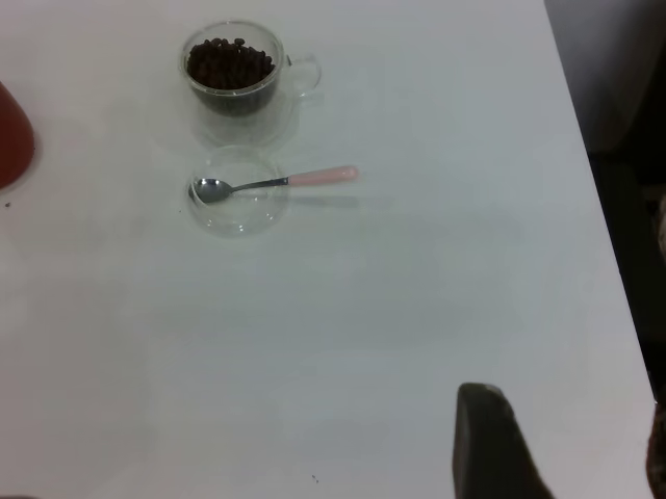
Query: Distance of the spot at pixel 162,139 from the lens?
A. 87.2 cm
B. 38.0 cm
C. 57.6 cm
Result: C. 57.6 cm
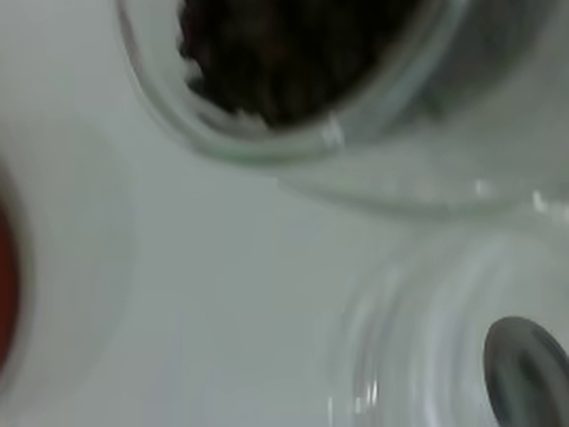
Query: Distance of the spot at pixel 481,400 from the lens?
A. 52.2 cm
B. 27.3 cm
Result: B. 27.3 cm
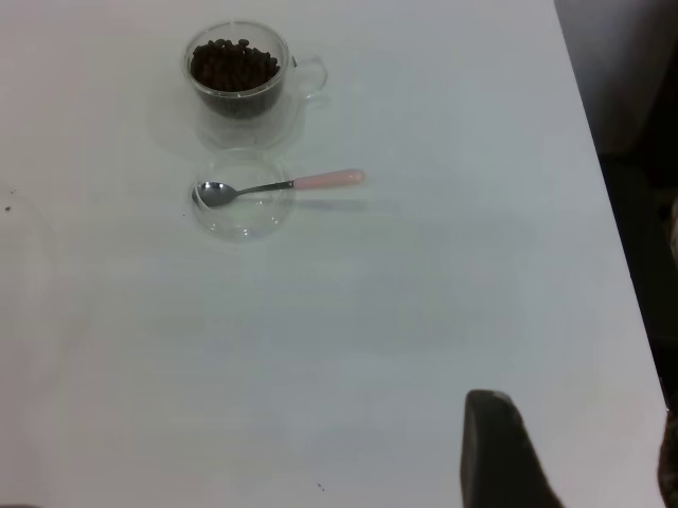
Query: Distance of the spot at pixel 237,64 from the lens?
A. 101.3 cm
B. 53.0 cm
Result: B. 53.0 cm
